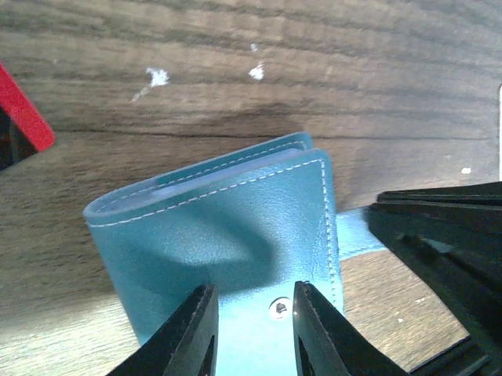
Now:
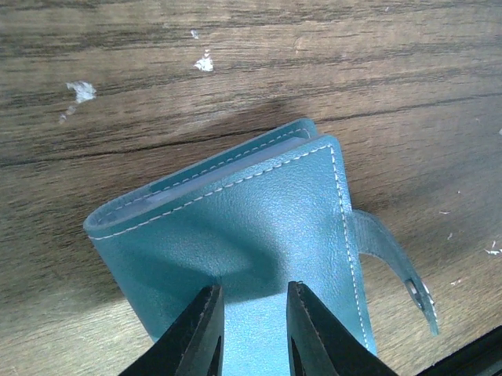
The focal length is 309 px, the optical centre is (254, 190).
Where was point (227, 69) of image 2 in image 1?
[273, 80]
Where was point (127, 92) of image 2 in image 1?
[193, 85]
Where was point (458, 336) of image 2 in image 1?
[417, 353]
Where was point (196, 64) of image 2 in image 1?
[250, 72]
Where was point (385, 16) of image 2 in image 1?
[392, 61]
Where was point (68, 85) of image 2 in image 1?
[147, 70]
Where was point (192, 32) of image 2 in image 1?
[252, 45]
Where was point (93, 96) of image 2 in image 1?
[165, 83]
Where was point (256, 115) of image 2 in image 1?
[288, 123]
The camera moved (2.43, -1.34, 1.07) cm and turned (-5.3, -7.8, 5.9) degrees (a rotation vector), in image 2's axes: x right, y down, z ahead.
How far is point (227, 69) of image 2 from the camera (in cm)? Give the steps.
Match in image 1: (273, 80)
Lens distortion: small
With the camera's turn undone = (273, 80) rotated by (5.3, 7.8, -5.9) degrees = (304, 41)
Disparity in x = 304 - 227 = 77 px
Pixels from centre = 304 - 254 = 50 px
Depth = (focal length * move right - pixels from centre * move ahead) / disparity = (309 * 2.43 - 50 * 1.07) / 77 = (750.87 - 53.5) / 77 = 697.37 / 77 = 9.1 cm
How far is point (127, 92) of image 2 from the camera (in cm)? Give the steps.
Match in image 1: (193, 85)
Lens distortion: small
With the camera's turn undone = (193, 85) rotated by (5.3, 7.8, -5.9) degrees = (222, 59)
Disparity in x = 222 - 127 = 95 px
Pixels from centre = 222 - 254 = -32 px
Depth = (focal length * move right - pixels from centre * move ahead) / disparity = (309 * 2.43 - (-32) * 1.07) / 95 = (750.87 - (-34.24)) / 95 = 785.11 / 95 = 8.3 cm
